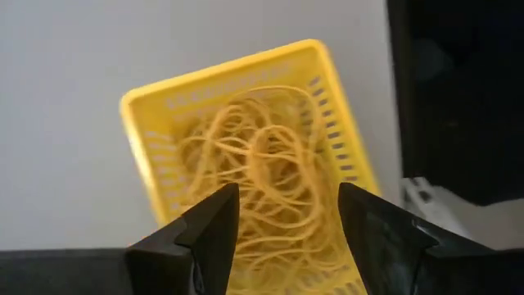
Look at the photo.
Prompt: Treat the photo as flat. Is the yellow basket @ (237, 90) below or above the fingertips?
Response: Above

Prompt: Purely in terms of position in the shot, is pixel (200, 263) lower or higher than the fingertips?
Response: Lower

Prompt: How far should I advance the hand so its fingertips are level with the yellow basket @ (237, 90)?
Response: 7.1 centimeters

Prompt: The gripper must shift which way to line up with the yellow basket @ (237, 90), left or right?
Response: Left

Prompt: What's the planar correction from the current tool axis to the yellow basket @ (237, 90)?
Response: Left by 2.7 centimeters, up by 3.4 centimeters

